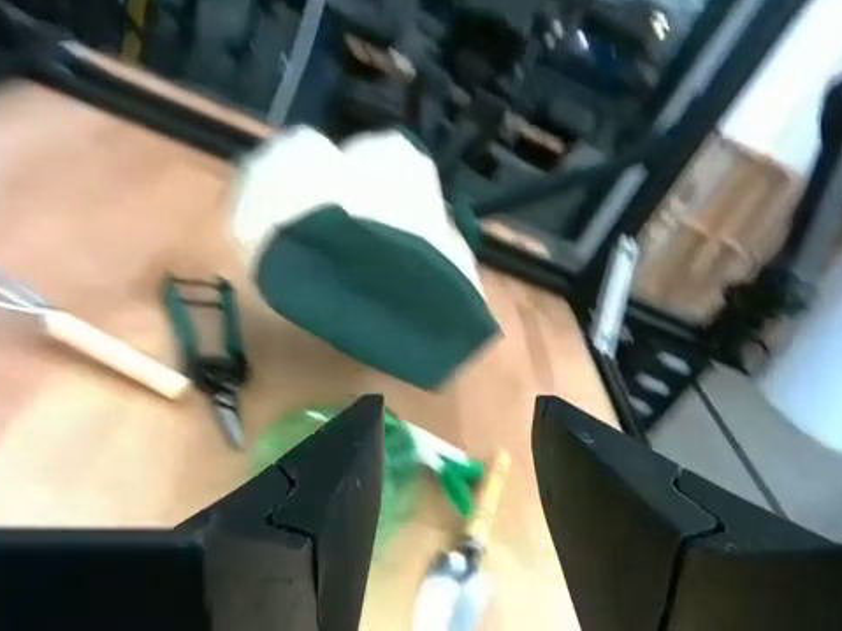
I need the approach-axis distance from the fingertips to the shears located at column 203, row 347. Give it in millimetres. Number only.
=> 289
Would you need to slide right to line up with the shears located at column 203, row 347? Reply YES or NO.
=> NO
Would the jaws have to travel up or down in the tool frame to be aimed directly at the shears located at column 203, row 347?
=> down
